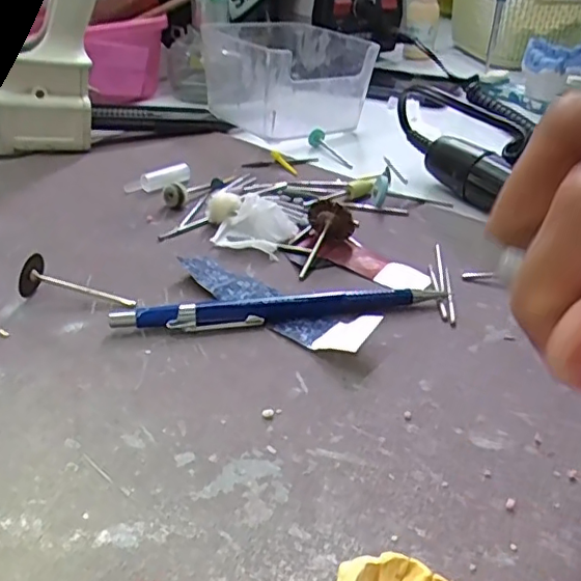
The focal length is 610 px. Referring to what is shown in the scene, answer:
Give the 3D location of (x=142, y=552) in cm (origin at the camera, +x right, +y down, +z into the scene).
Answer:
(-3.9, 6.9, 16.0)

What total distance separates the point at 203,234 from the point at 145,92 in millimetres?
266

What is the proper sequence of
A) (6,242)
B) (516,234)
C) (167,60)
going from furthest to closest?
(167,60), (6,242), (516,234)

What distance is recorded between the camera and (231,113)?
17.51 inches

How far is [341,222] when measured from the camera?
294mm

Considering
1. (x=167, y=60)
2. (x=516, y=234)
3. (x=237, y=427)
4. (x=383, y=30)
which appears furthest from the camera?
(x=383, y=30)

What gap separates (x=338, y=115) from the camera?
445mm

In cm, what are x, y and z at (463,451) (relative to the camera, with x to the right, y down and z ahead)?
(5.4, 5.1, 19.2)

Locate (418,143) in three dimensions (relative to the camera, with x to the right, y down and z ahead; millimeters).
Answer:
(80, -92, 383)

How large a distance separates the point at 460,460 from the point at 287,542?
0.200ft

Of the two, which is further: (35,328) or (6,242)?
(6,242)

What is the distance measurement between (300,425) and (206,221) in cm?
14.7

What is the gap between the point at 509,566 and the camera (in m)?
0.160

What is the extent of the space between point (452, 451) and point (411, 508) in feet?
0.089

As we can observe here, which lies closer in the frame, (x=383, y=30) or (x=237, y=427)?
(x=237, y=427)

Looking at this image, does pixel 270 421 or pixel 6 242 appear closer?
pixel 270 421

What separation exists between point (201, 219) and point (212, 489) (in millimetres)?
168

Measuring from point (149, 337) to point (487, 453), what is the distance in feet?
0.420

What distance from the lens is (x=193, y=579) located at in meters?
0.154

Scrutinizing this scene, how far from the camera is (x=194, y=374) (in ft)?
0.719

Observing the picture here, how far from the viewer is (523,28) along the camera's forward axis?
0.613 m

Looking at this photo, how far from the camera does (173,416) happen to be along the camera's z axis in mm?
201

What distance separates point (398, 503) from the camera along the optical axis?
6.89 inches
